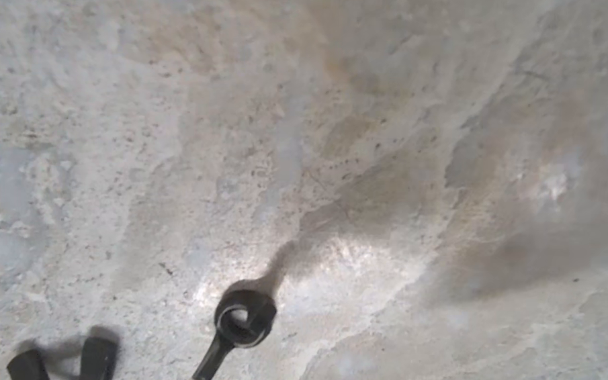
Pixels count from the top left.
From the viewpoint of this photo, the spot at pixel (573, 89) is 3.8 in away.
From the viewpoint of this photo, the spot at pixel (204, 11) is 4.2 in away.
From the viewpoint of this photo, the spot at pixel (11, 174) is 5.3 in away.
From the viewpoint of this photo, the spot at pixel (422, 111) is 4.2 in away.
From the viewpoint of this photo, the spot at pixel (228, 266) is 5.2 in away.
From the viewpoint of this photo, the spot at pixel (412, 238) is 4.7 in away.
